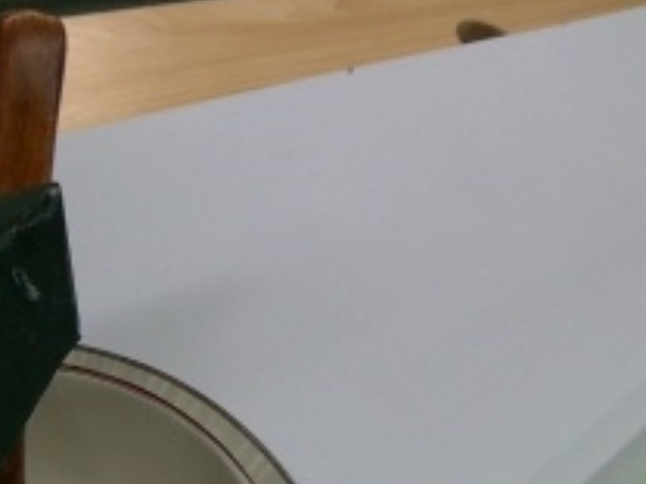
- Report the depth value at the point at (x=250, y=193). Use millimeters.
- 292mm
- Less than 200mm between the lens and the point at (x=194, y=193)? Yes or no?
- No
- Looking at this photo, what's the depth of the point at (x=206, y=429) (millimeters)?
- 152mm
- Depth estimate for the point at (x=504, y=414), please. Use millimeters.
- 262mm
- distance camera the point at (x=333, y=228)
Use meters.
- 0.294m
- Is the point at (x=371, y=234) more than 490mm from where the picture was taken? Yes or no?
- No
